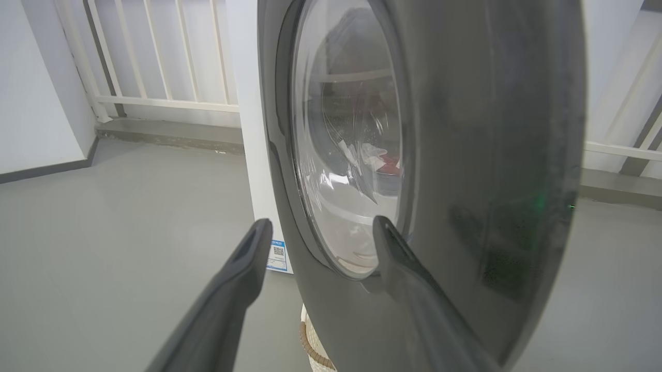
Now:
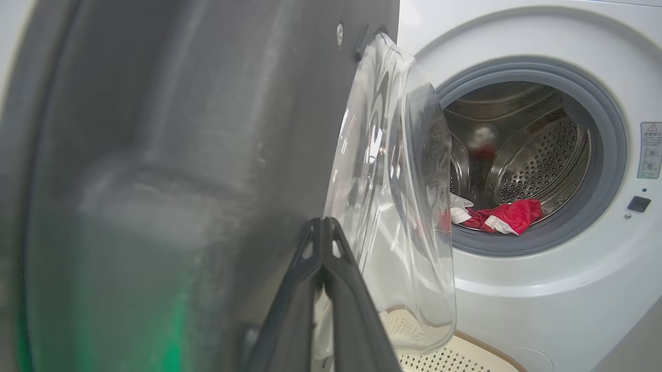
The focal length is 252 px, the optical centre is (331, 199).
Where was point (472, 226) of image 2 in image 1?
[387, 171]
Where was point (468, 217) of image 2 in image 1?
[383, 163]
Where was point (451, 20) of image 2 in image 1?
out of view
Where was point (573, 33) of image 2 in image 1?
out of view
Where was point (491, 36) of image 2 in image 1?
out of view
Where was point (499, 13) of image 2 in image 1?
out of view
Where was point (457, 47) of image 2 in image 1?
out of view
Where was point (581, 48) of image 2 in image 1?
out of view
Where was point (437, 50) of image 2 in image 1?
out of view
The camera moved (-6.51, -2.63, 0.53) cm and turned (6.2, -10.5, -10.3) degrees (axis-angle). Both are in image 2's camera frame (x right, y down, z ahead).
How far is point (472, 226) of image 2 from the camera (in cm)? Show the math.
In image 1: (387, 171)
Lens distortion: small
Corrected for the turn = (387, 171) rotated by (-6.2, 10.5, 10.3) degrees = (440, 213)
Shift in x = 440 - 472 = -32 px
Pixels from centre = 440 - 331 = 109 px
Depth = (focal length * move right - pixels from centre * move ahead) / shift = (252 * (-6.51) - 109 * 0.53) / (-32) = (-1640.52 - 57.77) / (-32) = -1698.29 / (-32) = 53.1 cm
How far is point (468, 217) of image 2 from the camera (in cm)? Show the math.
In image 1: (383, 163)
Lens distortion: small
Corrected for the turn = (383, 163) rotated by (-6.2, 10.5, 10.3) degrees = (436, 204)
Shift in x = 436 - 468 = -32 px
Pixels from centre = 436 - 331 = 105 px
Depth = (focal length * move right - pixels from centre * move ahead) / shift = (252 * (-6.51) - 105 * 0.53) / (-32) = (-1640.52 - 55.65) / (-32) = -1696.17 / (-32) = 53.0 cm
